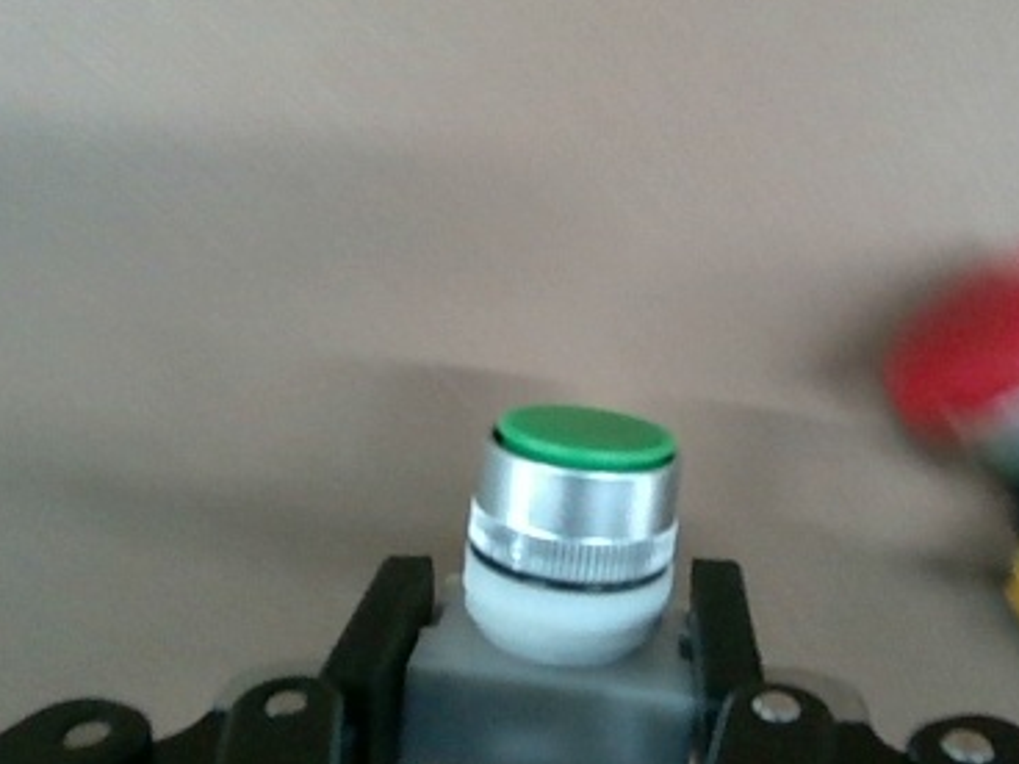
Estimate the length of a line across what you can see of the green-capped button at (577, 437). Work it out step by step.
Real span ≈ 2.3 cm
Endpoints: (496, 427), (675, 449)
Apparent span = √((675 - 496)² + (449 - 427)²) = 180 px
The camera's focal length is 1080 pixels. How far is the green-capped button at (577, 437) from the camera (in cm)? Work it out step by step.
Depth = focal length · real span / apparent span = 1080 · 2.3 / 180 = 13.8 cm
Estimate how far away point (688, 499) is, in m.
0.192
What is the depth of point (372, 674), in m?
0.127
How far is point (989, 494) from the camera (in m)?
0.191
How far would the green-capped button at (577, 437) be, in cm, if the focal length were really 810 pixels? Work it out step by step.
Depth = focal length · real span / apparent span = 810 · 2.3 / 180 = 10.3 cm
